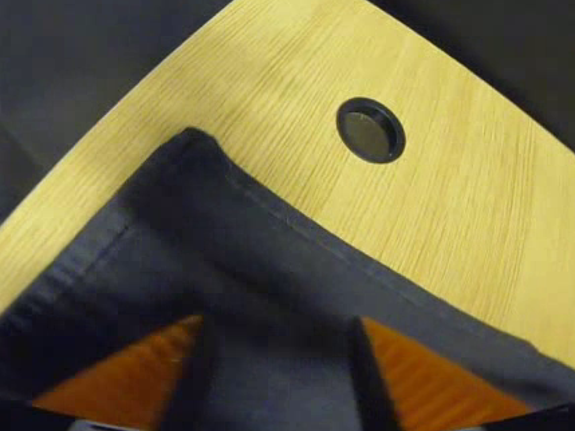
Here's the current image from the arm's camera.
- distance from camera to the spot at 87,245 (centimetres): 21.1
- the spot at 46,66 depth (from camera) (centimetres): 48.7
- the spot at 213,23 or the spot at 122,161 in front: spot at 122,161
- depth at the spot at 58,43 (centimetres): 46.0
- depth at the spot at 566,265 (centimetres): 34.8
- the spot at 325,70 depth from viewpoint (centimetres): 32.1
